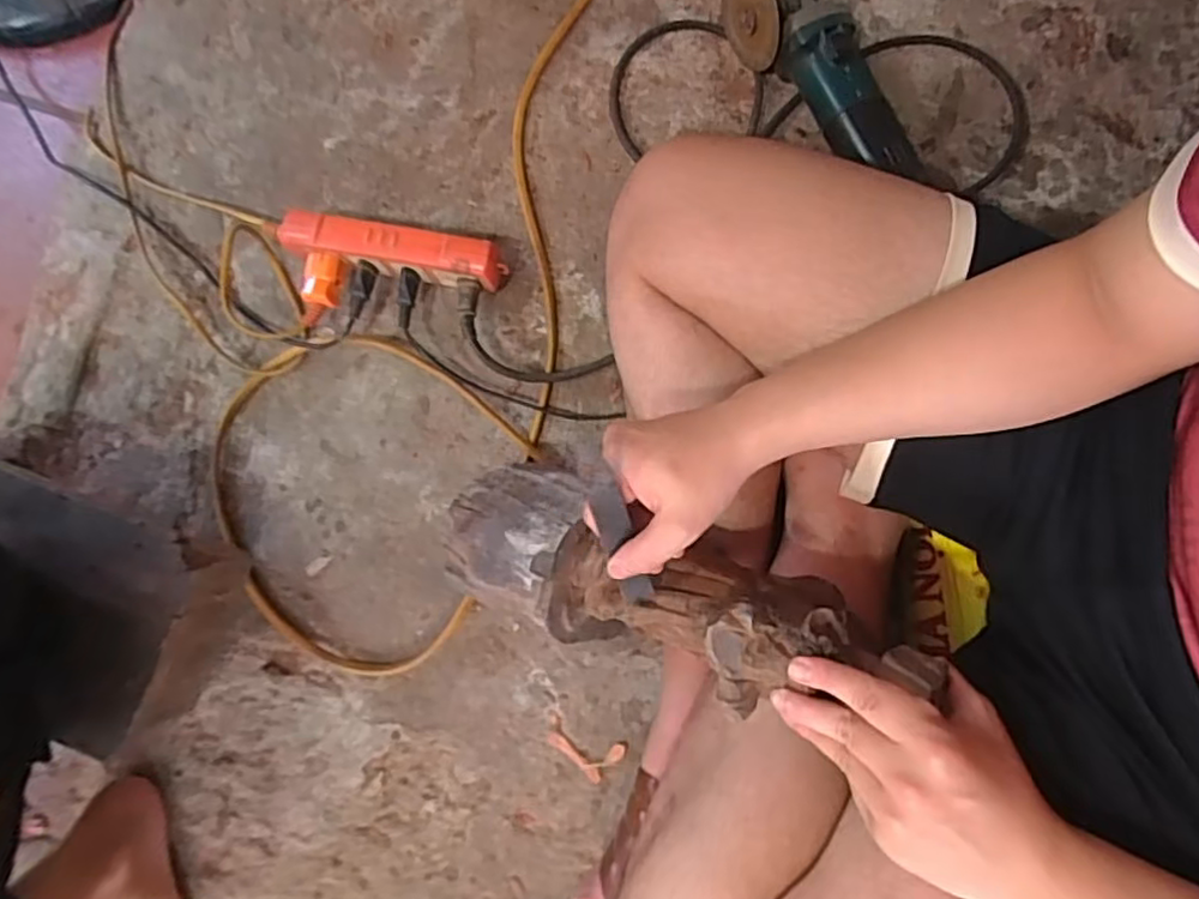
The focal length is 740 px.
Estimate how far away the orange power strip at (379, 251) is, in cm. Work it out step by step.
Opposite edges: (278, 225), (507, 268)
Real size ≈ 21.6 cm
Size in pixels = √((507 - 278)² + (268 - 225)²) = 233 px
Depth = focal length × real size / size in pixels = 740 × 21.6 / 233 = 68.6 cm
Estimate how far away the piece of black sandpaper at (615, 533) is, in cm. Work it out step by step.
Opposite edges: (594, 470), (652, 603)
Real size ≈ 8.6 cm
Size in pixels = √((652 - 594)² + (603 - 470)²) = 145 px
Depth = focal length × real size / size in pixels = 740 × 8.6 / 145 = 43.9 cm
